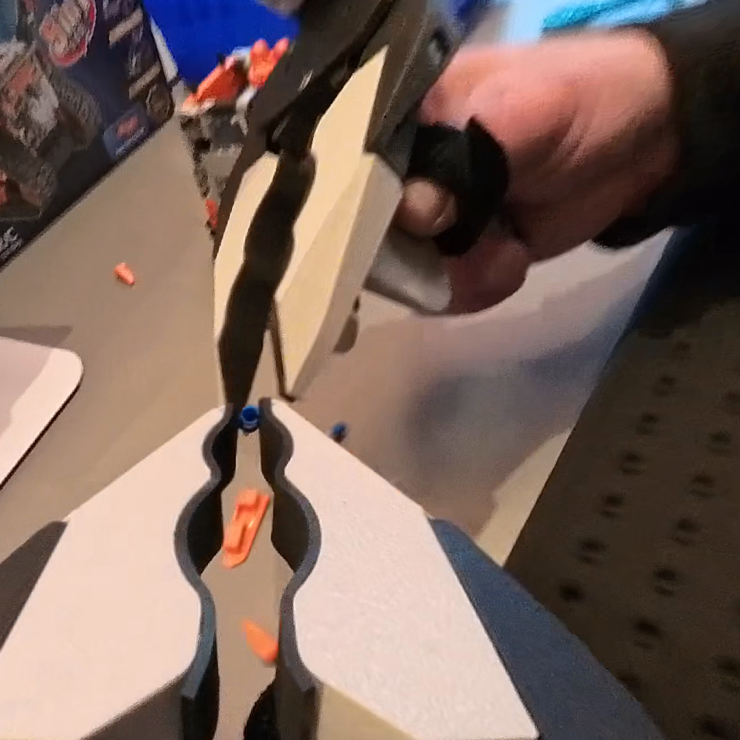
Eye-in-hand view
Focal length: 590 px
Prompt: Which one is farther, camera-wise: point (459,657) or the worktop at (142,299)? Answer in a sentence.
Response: The worktop at (142,299) is further away.

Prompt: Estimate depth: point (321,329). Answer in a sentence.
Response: Point (321,329) sits about 0.156 meters away.

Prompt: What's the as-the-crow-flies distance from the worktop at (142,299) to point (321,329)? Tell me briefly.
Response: ~0.295 meters

